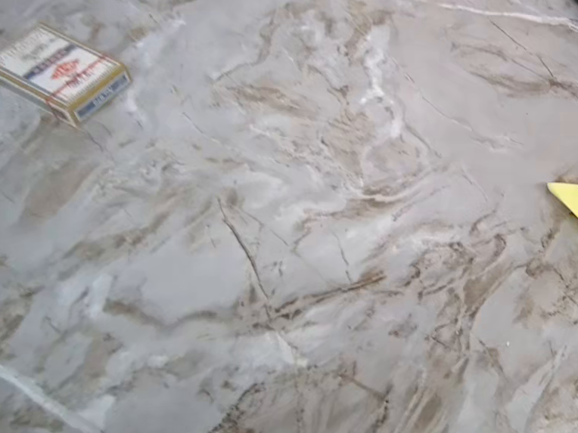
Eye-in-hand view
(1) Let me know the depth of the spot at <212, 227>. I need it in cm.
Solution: Estimated at 39.9cm.
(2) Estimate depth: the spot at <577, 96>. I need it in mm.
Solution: Close to 432mm.
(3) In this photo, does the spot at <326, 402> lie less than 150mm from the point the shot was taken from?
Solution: Nope
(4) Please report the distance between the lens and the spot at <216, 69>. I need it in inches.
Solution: Around 18.9in.
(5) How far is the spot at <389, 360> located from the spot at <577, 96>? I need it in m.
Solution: Straight line: 0.302m.
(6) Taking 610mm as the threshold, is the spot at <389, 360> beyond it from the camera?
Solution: Nope
